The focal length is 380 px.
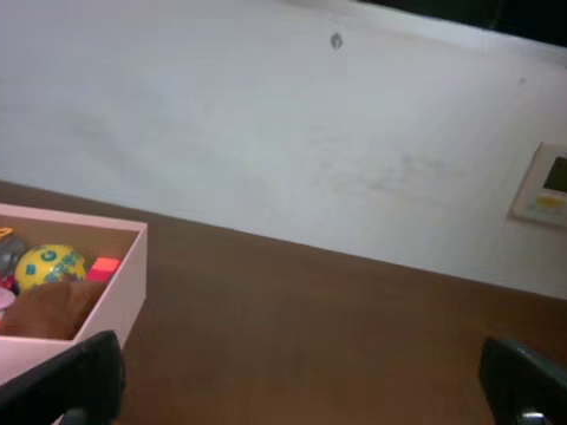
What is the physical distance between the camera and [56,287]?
36.6 centimetres

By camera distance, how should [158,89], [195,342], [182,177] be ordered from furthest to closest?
1. [182,177]
2. [158,89]
3. [195,342]

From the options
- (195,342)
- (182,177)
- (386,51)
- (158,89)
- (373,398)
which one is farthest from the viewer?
(182,177)

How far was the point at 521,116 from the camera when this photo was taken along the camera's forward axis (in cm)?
55.7

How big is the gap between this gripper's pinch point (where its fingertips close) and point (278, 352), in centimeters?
36.5

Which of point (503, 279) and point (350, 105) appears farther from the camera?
point (503, 279)

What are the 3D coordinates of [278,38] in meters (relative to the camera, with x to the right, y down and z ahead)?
(-0.007, -0.254, 0.558)

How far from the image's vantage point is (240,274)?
564 millimetres

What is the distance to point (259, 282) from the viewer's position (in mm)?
553

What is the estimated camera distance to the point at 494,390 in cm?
8.7

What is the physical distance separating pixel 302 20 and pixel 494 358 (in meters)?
0.553

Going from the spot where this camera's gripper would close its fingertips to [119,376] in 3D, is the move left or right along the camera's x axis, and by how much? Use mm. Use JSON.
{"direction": "left", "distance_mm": 46}

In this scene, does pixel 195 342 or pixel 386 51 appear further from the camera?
pixel 386 51

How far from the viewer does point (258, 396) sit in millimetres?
381

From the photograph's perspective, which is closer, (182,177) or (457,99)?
(457,99)

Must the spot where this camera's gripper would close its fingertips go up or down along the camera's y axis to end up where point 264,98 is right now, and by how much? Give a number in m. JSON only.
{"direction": "up", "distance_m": 0.210}

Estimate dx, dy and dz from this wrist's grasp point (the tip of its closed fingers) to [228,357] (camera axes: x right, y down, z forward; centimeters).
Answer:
(-6.5, 12.3, 32.6)

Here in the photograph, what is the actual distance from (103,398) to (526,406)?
0.092m

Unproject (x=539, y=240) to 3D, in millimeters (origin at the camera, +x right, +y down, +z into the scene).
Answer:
(439, 48, 629)

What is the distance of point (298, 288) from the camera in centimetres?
55.7

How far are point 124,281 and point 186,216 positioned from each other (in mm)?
313

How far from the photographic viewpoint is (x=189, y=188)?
0.668 meters

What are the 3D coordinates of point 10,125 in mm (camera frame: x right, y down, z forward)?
(-455, -145, 661)

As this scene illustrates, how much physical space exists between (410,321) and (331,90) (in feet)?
1.178

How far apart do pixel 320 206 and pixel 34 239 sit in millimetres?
403

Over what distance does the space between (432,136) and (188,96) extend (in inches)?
15.23

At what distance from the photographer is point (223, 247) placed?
2.049 ft
